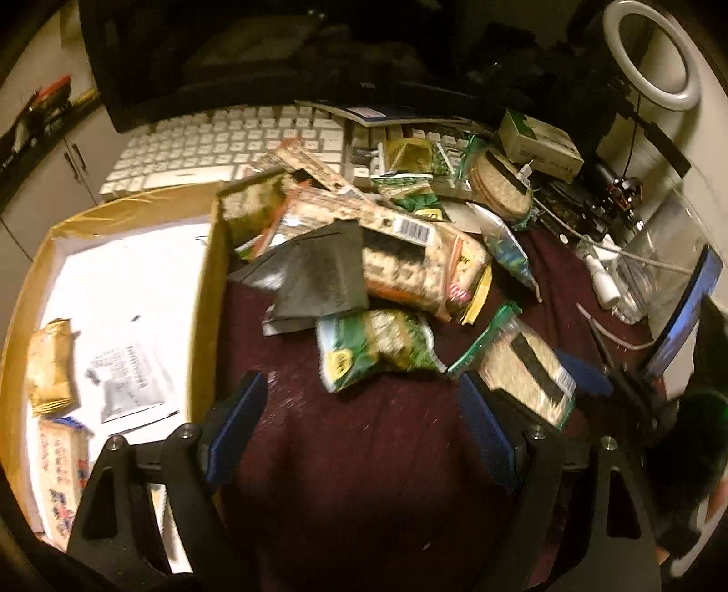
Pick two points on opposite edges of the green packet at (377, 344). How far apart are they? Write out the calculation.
Physical size ≈ 3.4 cm
Edges: (371, 310), (383, 371)
Apparent size = sqrt((383 - 371)^2 + (371 - 310)^2) = 62 px
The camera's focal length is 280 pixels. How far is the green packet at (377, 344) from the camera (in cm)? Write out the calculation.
Distance = focal length * physical size / apparent size = 280 * 3.4 / 62 = 15.4 cm
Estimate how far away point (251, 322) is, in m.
0.174
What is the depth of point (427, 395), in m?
0.162
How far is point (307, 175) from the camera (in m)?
0.197
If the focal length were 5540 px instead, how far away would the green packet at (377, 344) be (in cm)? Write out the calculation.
Distance = focal length * physical size / apparent size = 5540 * 3.4 / 62 = 303.8 cm
